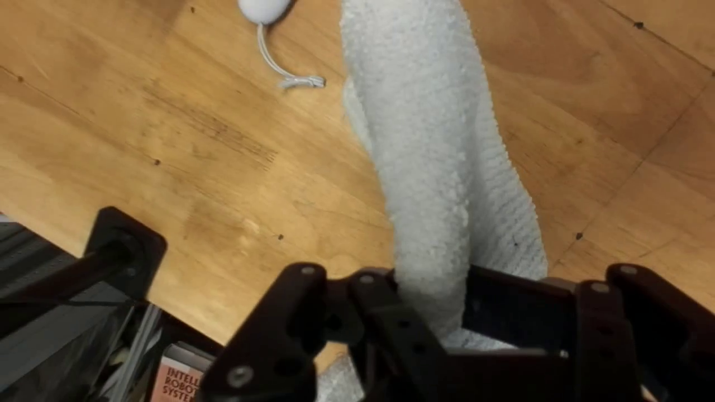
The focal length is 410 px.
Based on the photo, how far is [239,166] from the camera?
388 millimetres

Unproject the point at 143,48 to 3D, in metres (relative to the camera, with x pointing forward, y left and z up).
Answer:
(0.370, 0.194, 0.140)

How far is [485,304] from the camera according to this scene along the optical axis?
13.7 centimetres

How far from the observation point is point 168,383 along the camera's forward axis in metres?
0.94

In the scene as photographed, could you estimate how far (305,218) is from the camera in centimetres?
39.3

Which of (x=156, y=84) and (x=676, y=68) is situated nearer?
(x=676, y=68)

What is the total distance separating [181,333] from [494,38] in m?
0.94

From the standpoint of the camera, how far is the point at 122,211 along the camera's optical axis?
1.390 feet

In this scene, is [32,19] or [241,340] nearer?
[241,340]

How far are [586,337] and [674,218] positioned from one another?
32.4 centimetres

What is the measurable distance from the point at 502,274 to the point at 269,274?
0.32 metres

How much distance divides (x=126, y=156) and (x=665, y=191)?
1.591ft

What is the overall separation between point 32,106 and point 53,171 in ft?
0.22

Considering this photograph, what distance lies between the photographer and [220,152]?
0.39 m

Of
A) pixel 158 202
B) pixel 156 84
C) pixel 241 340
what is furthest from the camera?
pixel 158 202

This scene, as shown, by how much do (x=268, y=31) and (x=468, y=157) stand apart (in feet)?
0.87

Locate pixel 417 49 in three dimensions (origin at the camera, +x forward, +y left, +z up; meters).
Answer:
(0.142, -0.020, 0.053)

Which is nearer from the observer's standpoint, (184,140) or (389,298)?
(389,298)

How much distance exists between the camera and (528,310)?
114 millimetres

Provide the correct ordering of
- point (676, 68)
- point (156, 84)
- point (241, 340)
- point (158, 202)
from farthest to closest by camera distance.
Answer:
1. point (158, 202)
2. point (156, 84)
3. point (676, 68)
4. point (241, 340)

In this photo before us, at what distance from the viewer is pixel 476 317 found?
0.14 meters

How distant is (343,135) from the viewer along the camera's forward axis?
14.33 inches

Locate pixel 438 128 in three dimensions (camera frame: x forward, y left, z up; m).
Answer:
(0.141, -0.027, 0.026)
